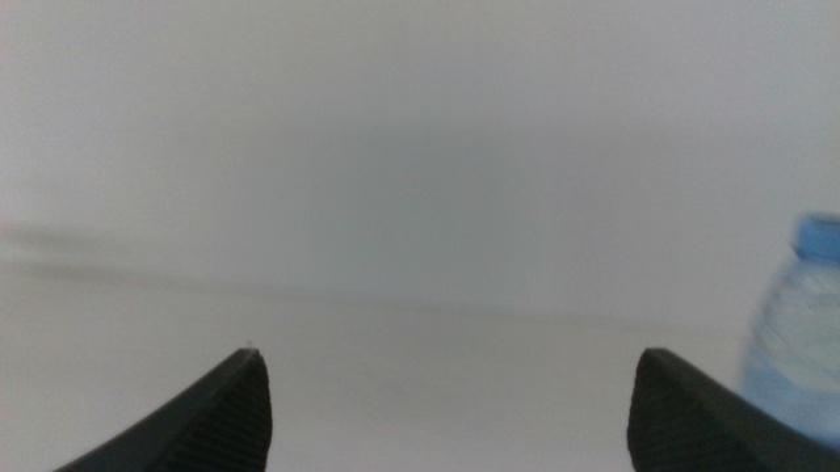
Please say if the blue cap is on the left or right of the tool.
1: right
2: left
1
Work out how far the gripper fingertips are from the bottle.
1: 10.9 inches
2: 21.7 inches
1
Along the gripper's pointing direction, how far is the fingertip plane from the blue cap?
1: 7.6 inches
2: 13.0 inches
1
